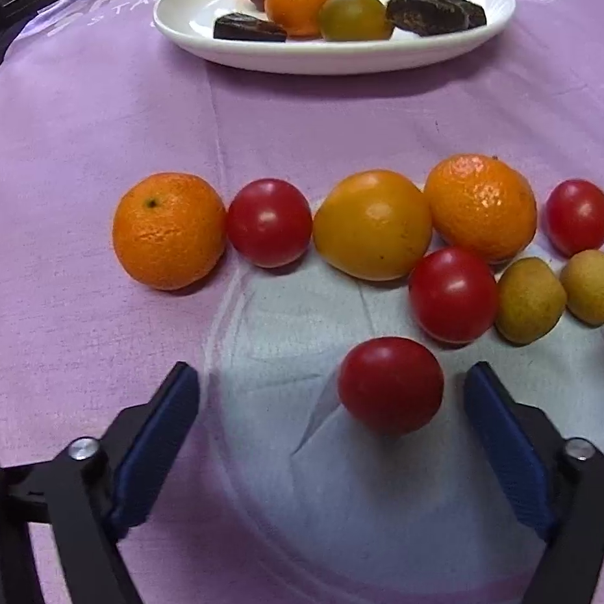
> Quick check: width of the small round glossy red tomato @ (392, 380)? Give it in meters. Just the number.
0.029
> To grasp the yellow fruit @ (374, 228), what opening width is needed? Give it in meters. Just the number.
0.035
